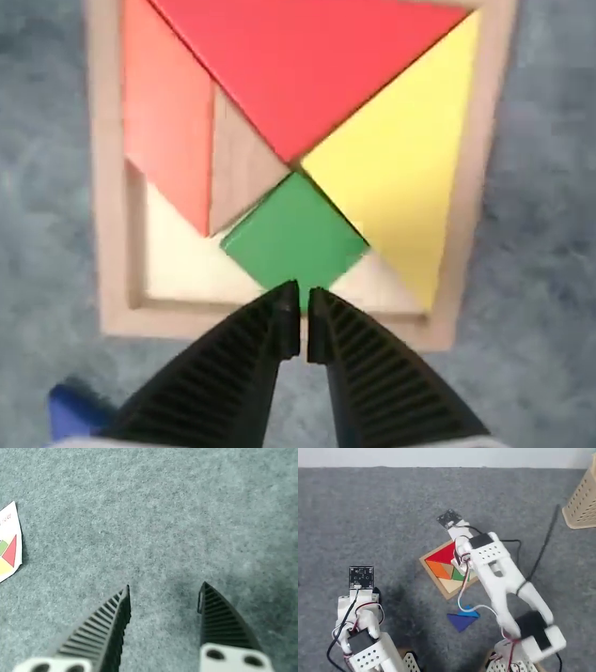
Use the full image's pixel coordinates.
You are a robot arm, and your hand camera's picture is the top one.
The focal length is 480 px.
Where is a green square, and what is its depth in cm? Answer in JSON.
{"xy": [295, 233], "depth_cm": 15.4}
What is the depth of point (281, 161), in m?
0.149
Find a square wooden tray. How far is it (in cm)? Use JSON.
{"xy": [102, 157], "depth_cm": 14.6}
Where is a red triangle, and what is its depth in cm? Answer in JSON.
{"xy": [291, 61], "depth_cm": 14.0}
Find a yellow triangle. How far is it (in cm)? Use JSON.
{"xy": [415, 169], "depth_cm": 15.2}
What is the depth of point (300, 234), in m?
0.155
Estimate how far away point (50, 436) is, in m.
0.180
